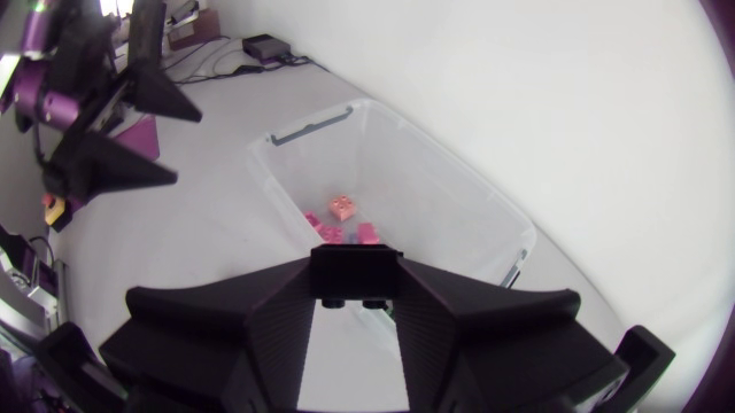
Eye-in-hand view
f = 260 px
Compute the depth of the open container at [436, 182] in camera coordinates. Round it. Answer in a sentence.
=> The camera's distance to the open container at [436, 182] comes out to 30 cm.
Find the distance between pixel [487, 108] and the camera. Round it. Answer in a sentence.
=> Pixel [487, 108] lies at roughly 46 cm from the camera.
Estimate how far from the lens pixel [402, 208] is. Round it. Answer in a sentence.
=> Measured from the camera, pixel [402, 208] is 37 cm away.
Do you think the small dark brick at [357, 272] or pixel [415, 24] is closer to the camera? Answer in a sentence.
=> Of the small dark brick at [357, 272] and pixel [415, 24], the one in front from the camera's view is the small dark brick at [357, 272].
